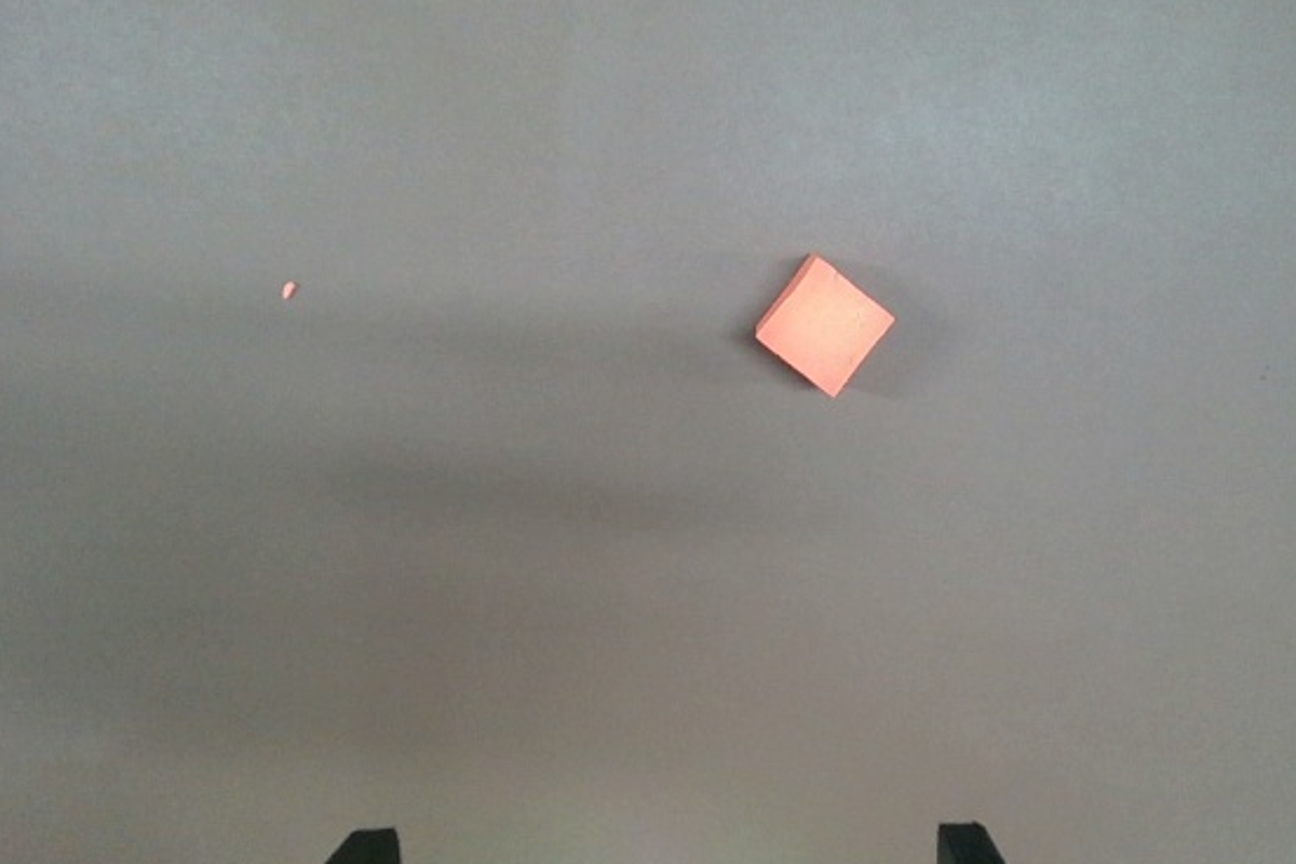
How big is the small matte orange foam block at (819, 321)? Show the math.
Real span ≈ 6.5 cm
Edges: (782, 293), (864, 356)
Span in pixels = sqrt((864 - 782)^2 + (356 - 293)^2) = 103 px
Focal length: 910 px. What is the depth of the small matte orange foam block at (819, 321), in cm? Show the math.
Distance = focal length * real span / span in pixels = 910 * 6.5 / 103 = 57.4 cm
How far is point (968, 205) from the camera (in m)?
0.576
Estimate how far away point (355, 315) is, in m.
0.623
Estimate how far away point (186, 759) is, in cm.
74.7
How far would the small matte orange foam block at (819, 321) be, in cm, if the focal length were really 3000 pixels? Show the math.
Distance = focal length * real span / span in pixels = 3000 * 6.5 / 103 = 189.3 cm
